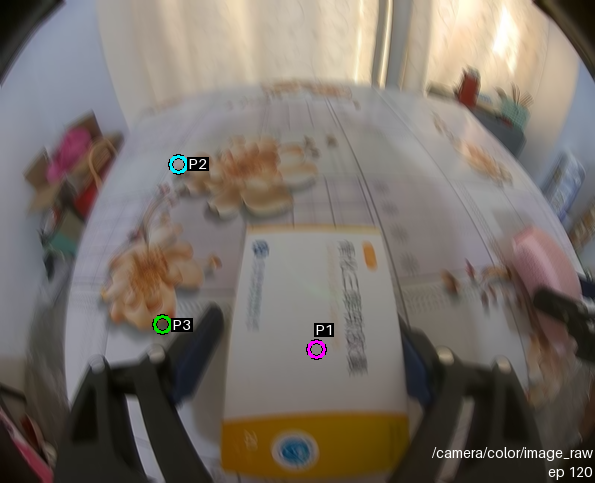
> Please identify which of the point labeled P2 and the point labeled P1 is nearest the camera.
the point labeled P1
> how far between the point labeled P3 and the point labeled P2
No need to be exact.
They're about 169 millimetres apart.
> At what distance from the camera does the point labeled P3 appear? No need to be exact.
Somewhere near 115 millimetres.
